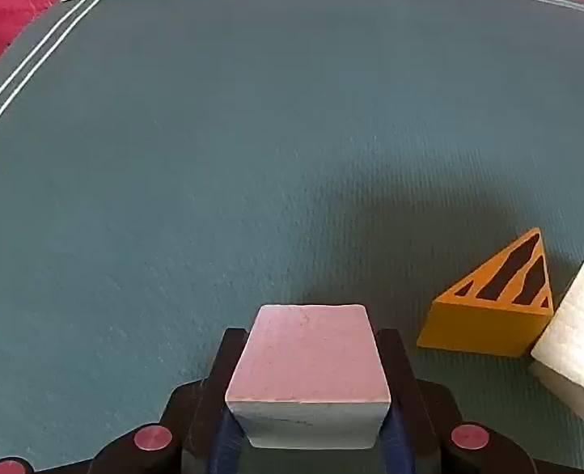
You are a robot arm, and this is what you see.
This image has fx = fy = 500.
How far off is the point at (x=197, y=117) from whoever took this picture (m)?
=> 0.26 m
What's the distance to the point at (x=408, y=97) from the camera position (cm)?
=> 27 cm
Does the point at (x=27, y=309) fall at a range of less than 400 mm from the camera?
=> yes
